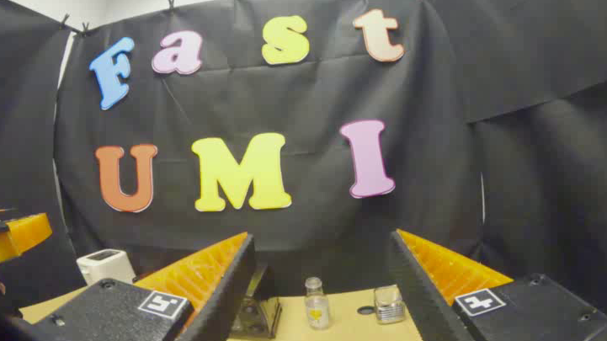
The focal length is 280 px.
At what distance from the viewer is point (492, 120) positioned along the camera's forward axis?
29.35 inches

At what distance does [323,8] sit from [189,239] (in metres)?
1.16

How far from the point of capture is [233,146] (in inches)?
36.25

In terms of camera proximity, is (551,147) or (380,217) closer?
(551,147)

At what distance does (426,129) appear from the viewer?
35.15 inches

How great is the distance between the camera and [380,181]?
2.925ft

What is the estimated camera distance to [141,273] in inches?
35.33

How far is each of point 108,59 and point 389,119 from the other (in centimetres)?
126.3

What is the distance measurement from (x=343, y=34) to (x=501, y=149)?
766 millimetres

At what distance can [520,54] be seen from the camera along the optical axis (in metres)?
0.55

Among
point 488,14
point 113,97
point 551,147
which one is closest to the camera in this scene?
point 551,147

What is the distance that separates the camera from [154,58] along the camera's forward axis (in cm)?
91.0

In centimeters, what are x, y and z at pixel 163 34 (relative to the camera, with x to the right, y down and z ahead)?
(-61.9, -62.7, 91.5)

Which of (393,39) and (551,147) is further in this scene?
(393,39)

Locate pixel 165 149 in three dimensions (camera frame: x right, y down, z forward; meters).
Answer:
(-0.508, -0.070, 0.906)

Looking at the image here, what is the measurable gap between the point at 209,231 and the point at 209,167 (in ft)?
0.85

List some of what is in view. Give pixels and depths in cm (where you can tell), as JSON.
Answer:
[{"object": "glass jar", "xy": [390, 305]}, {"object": "small bottle", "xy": [315, 303], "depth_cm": 60.7}]

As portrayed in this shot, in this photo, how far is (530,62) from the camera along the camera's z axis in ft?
1.71
